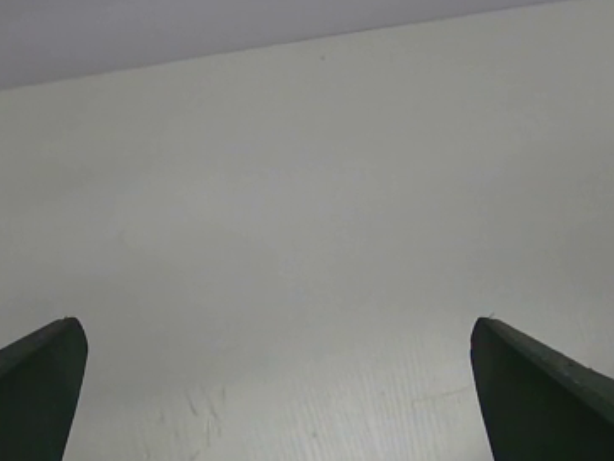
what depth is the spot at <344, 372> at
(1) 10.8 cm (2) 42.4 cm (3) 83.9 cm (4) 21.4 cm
(2)
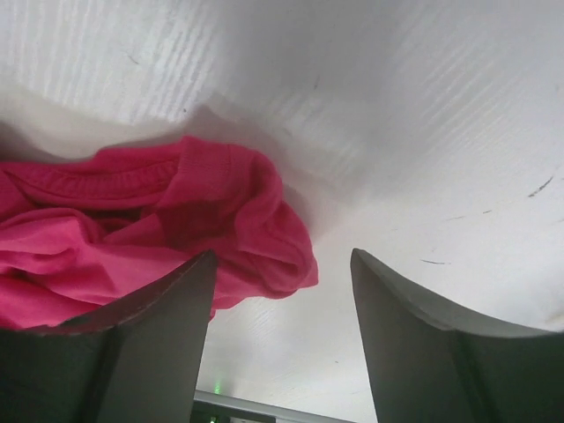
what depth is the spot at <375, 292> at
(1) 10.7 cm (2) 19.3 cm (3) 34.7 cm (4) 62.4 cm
(1)
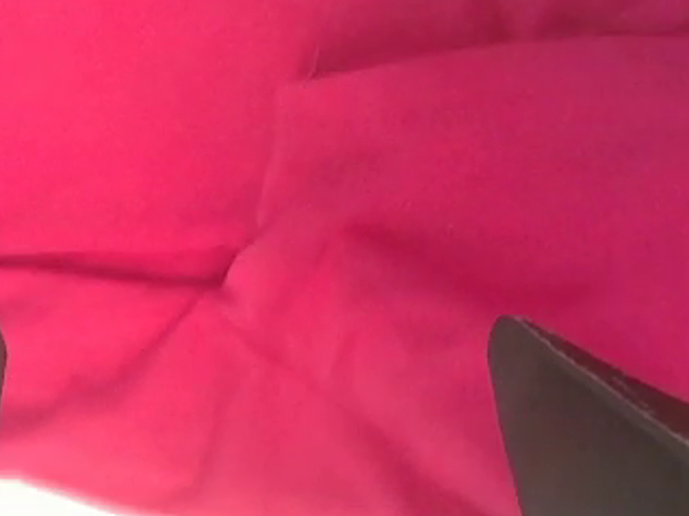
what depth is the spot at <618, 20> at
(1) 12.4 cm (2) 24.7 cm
(2)
